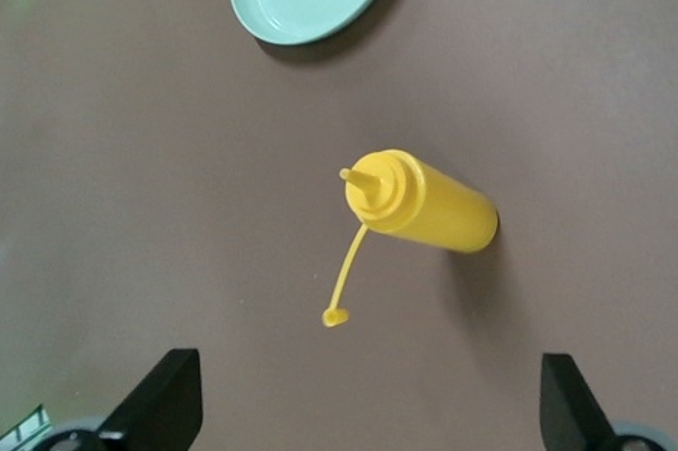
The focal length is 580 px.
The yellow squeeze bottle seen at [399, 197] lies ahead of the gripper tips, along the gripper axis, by 15.0 cm.
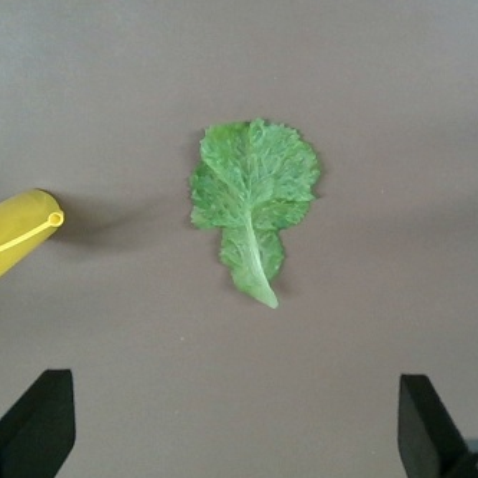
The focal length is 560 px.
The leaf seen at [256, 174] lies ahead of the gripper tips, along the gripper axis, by 34.2 cm.
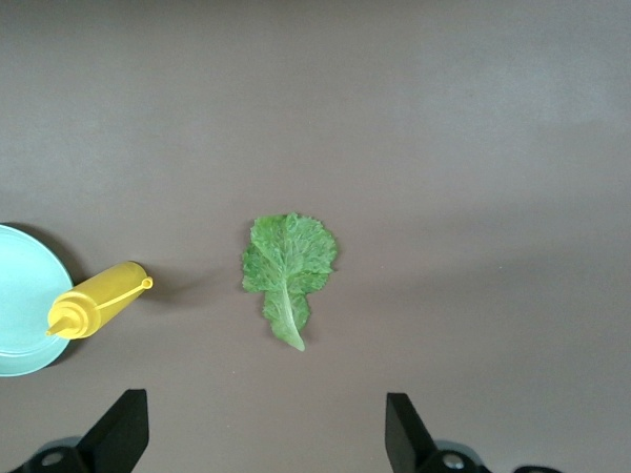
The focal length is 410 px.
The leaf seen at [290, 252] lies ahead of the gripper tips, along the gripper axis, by 34.4 cm.
